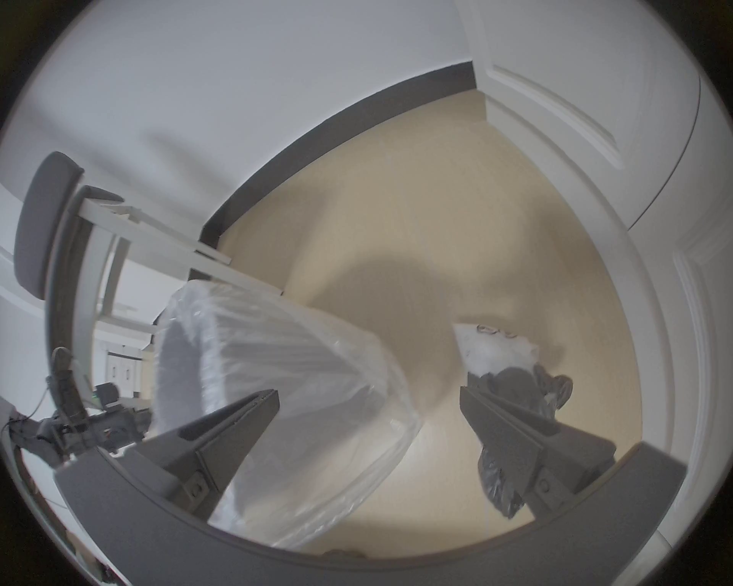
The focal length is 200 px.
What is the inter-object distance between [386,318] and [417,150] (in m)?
0.389

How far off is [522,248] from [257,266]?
24.17 inches

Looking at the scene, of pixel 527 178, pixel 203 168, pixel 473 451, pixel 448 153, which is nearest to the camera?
pixel 473 451

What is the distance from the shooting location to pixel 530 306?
221 mm

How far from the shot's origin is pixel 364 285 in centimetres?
34.7

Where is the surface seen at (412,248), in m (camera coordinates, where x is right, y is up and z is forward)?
(0.076, 0.076, 0.325)

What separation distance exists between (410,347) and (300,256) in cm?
32.3

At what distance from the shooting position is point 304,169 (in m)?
0.586

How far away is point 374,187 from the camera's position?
0.409 metres

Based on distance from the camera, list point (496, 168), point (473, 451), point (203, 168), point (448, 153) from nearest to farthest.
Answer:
point (473, 451)
point (496, 168)
point (448, 153)
point (203, 168)

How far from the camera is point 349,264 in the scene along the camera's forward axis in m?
0.376

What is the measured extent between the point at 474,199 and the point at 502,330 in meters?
0.224

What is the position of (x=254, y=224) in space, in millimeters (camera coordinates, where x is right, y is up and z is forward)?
(-402, 246, 624)

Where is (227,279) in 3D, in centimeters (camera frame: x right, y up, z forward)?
(-26.8, 2.7, 33.1)

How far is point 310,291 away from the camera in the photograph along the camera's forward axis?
0.402 meters

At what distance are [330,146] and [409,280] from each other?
538 mm

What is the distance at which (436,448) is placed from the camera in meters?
0.220

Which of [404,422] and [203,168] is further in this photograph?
[203,168]

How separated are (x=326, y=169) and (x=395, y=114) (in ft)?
0.898

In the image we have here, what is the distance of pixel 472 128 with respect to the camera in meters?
0.342

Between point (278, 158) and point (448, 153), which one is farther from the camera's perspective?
point (278, 158)

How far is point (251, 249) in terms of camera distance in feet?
1.890

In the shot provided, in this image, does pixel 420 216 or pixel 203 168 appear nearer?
pixel 420 216
